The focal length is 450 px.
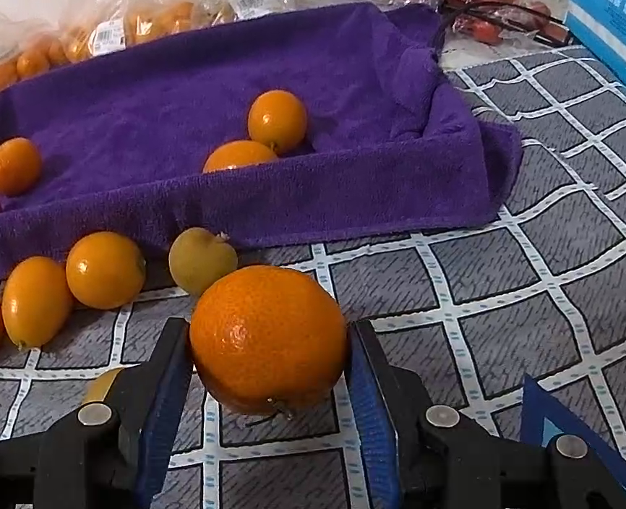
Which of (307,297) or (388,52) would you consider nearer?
(307,297)

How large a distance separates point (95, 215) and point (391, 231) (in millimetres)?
124

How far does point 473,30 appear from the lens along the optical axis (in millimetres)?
314

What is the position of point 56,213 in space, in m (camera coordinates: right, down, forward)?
(-0.111, -0.016, 0.170)

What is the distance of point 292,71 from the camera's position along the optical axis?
298 mm

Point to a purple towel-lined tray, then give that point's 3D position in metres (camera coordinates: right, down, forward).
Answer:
[332, 202], at (0.008, -0.020, 0.175)

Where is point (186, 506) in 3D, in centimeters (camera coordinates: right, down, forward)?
(-3.5, 7.6, 11.4)

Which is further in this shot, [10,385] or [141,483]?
[10,385]

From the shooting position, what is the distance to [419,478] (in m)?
0.07

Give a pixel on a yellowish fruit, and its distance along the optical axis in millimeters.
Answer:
(202, 259), 164 millimeters

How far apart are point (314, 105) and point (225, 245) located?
0.417 feet

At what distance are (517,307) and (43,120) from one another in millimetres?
358

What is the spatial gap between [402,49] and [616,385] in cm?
20.3

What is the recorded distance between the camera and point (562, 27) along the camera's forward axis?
308mm

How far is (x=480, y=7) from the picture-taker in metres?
0.31

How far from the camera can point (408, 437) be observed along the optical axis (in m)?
0.08

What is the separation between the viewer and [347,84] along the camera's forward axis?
0.893 feet

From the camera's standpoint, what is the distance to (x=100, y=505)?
0.189 feet

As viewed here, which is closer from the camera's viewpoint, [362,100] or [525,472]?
[525,472]
